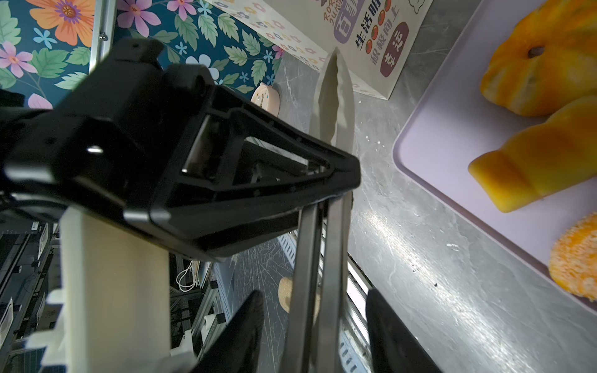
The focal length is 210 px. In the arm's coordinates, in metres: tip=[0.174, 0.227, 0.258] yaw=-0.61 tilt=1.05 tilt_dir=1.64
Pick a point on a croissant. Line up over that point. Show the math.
Croissant: at (532, 162)
Where the gripper would land: (310, 299)
Offset right in the picture ≈ 0.081 m
Offset up in the picture ≈ 0.079 m
Picture right, in the arm's axes = (cos(yaw), sin(yaw)) = (cos(-0.61), sin(-0.61)) = (0.820, -0.573)
Picture up, in the arm's axes = (-sin(yaw), cos(yaw)) = (0.573, 0.820)
Move = offset right * picture right + offset up * picture up = 0.081 * (0.820, -0.573) + 0.079 * (0.573, 0.820) = (0.112, 0.018) m
Goal = tip + move = (0.174, 0.227) + (0.112, 0.018) = (0.286, 0.245) m
Length of the move = sqrt(0.112^2 + 0.018^2) = 0.113 m
Lined up before the move (within 0.02 m)? 0.113 >= 0.02, so no
